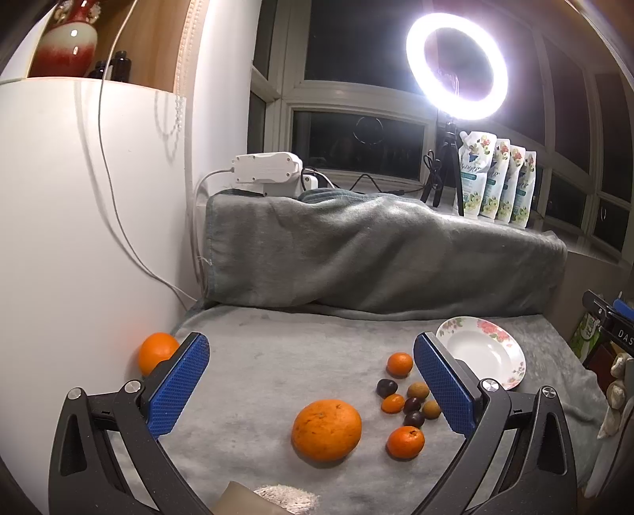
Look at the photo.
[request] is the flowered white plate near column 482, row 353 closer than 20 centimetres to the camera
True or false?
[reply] False.
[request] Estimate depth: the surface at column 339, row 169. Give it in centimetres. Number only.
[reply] 112.2
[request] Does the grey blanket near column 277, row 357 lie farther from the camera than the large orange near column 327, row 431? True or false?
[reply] True.
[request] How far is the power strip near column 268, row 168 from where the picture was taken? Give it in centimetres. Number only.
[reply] 38.0
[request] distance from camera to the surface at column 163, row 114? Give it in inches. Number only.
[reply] 10.5
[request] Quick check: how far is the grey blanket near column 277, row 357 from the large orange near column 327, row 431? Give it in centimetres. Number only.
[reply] 16.4
